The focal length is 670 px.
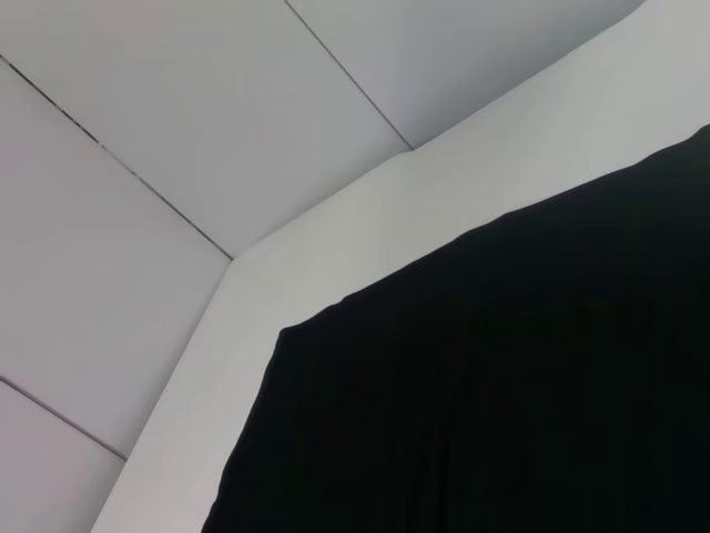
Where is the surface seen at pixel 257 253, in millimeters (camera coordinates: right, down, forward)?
(-175, -25, 1122)

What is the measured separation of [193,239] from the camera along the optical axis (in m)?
1.154

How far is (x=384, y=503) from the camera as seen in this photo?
500 mm

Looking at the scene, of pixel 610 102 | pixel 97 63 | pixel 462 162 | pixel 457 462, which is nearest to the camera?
pixel 457 462

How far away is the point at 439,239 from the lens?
0.725 metres

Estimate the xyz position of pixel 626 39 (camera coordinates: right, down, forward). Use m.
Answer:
(0.288, -0.250, 0.740)

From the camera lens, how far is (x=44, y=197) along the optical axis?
3.259 ft

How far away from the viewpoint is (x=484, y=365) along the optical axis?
0.523m

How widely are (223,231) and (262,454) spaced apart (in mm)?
565

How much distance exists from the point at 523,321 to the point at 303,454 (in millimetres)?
239

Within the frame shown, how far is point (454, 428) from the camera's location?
502 mm

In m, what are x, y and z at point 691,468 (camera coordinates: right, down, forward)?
(0.173, 0.105, 0.357)

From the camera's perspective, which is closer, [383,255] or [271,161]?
[383,255]

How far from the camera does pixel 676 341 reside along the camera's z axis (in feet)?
1.372

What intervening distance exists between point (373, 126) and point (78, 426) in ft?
1.952

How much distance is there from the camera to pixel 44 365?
0.914 metres

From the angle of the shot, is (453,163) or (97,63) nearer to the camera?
(453,163)

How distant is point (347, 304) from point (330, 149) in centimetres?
36.7

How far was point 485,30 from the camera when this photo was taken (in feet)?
2.934

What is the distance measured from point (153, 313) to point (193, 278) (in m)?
0.102

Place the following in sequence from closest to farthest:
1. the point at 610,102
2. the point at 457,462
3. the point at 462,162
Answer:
the point at 457,462
the point at 610,102
the point at 462,162

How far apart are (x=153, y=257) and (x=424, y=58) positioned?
52.6 centimetres

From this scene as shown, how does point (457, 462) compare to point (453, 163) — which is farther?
point (453, 163)
